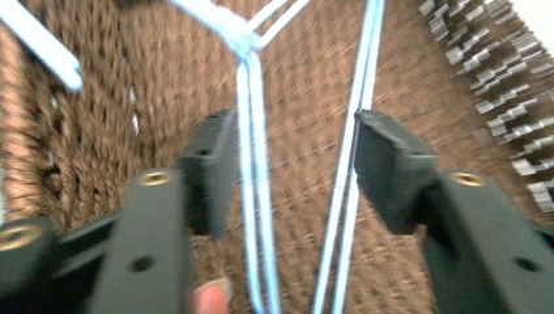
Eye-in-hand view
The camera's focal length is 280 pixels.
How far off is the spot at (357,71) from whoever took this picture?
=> 22.3 cm from the camera.
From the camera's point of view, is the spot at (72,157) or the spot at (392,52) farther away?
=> The spot at (392,52) sits farther back.
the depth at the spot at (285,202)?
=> That's 19.1 cm.
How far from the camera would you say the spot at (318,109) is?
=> Around 21.2 cm.
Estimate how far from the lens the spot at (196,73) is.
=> It's 21.5 cm away.
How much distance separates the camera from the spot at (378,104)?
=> Roughly 21.6 cm.
